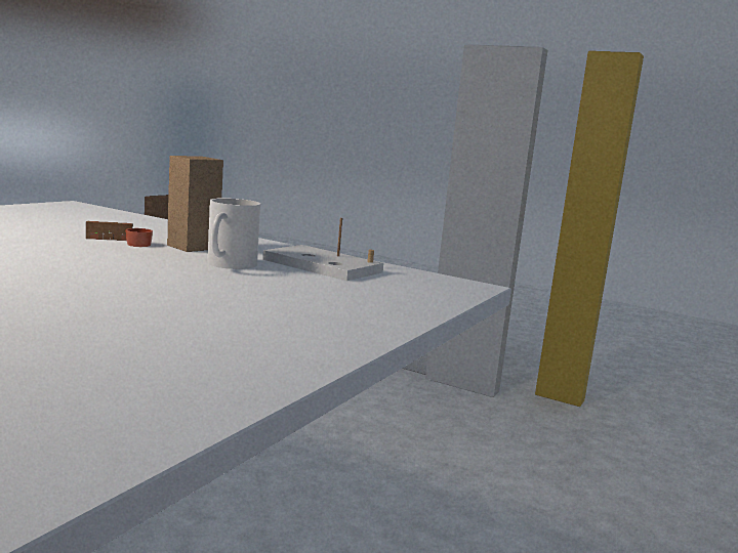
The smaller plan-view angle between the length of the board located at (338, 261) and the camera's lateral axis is 35 deg.
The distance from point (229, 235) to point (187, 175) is 0.155 m.
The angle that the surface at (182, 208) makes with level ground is 90 deg.
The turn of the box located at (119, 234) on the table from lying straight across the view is 13 deg.
